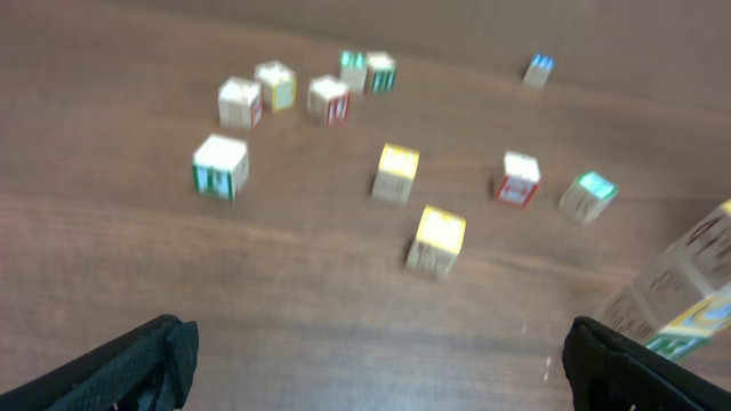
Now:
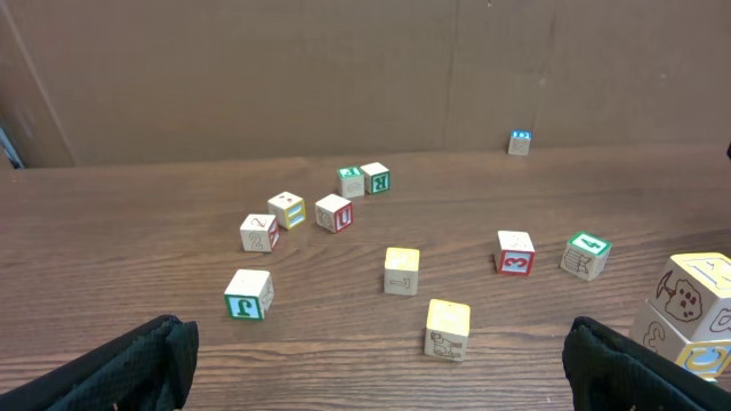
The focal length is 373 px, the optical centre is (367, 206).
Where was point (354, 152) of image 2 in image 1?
[358, 44]
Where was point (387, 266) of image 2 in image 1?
[381, 166]
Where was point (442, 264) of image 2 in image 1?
[438, 178]
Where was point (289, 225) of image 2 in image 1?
[275, 106]
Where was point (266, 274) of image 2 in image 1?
[243, 149]
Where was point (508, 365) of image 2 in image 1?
[490, 291]
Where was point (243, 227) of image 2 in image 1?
[223, 95]
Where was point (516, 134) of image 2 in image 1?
[539, 59]
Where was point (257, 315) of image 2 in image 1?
[227, 191]
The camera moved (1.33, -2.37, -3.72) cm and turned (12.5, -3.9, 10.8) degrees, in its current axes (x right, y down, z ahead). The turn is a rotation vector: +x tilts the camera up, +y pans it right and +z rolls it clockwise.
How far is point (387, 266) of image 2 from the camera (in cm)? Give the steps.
Match in image 1: (381, 166)
Lens distortion: small
With the camera's turn undone = (381, 166) rotated by (-12.5, 3.9, -10.8) degrees = (406, 243)
Parallax in y = 243 - 266 = -23 px
Pixels from centre = 243 - 206 = 37 px
Depth = (focal length · move down - pixels from centre · move ahead) / parallax = (373 · (-2.37) - 37 · (-3.72)) / (-23) = (-884.01 - (-137.64)) / (-23) = -746.37 / (-23) = 32.5 cm
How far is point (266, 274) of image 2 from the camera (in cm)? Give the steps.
Match in image 1: (243, 149)
Lens distortion: small
With the camera's turn undone = (243, 149) rotated by (-12.5, 3.9, -10.8) degrees = (270, 252)
Parallax in y = 252 - 274 = -22 px
Pixels from centre = 252 - 206 = 46 px
Depth = (focal length · move down - pixels from centre · move ahead) / parallax = (373 · (-2.37) - 46 · (-3.72)) / (-22) = (-884.01 - (-171.12)) / (-22) = -712.89 / (-22) = 32.4 cm
